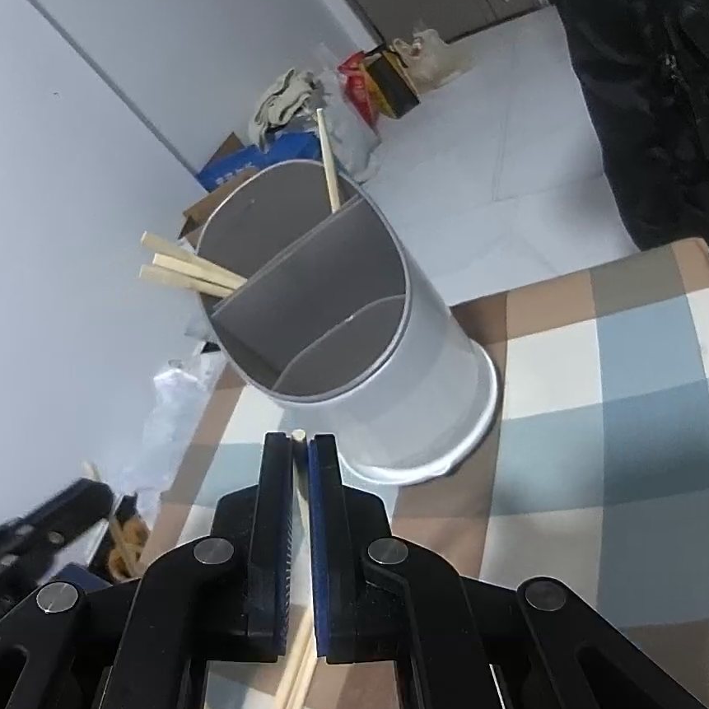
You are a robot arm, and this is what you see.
I want to know how far the black backpack is from the camera. No need to be exact. Reply in plain English. -> Measured from the camera, the black backpack is 0.22m away.
what length is the grey divided holder
No need to be exact. Reply in plain English. -> Lengthwise, the grey divided holder comes in at around 0.20m.
Before I do anything, I need to know how wide the grey divided holder is. No need to be exact. Reply in plain English. -> The real width of the grey divided holder is roughly 0.10m.
distance from camera to the grey divided holder? No need to be exact. Reply in plain English. -> The distance between the lens and the grey divided holder is 0.23m.
